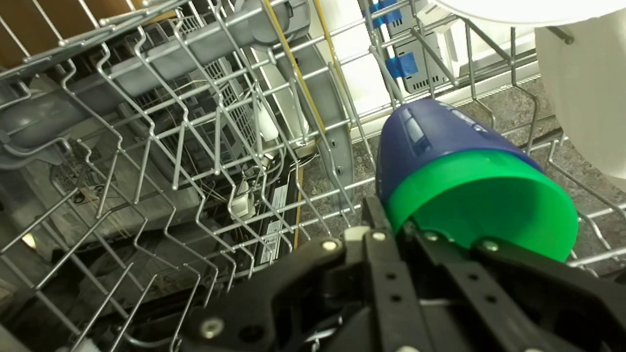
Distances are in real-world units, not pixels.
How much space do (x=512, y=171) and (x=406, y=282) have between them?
6.6 centimetres

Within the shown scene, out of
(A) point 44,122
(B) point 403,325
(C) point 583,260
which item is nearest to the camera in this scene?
(B) point 403,325

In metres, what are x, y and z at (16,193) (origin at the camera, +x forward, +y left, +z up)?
(0.628, 0.520, -0.030)

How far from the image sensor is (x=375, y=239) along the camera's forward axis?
12.5 centimetres

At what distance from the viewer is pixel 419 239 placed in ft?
0.412

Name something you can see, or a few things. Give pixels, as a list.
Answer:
- green cup [489, 205]

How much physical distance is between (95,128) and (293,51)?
0.666 feet

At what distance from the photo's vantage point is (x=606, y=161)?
22.9 cm

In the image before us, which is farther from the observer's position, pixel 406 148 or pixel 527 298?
pixel 406 148

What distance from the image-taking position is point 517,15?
16.8cm

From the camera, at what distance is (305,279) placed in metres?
0.106

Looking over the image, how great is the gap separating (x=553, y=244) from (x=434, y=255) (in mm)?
76

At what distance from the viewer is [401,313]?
0.267 feet

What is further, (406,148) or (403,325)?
(406,148)

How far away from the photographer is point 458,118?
17.1cm

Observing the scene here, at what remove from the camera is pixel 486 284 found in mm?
94

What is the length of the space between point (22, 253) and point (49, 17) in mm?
547

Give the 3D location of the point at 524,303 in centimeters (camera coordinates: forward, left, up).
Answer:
(10.7, -6.2, -3.8)
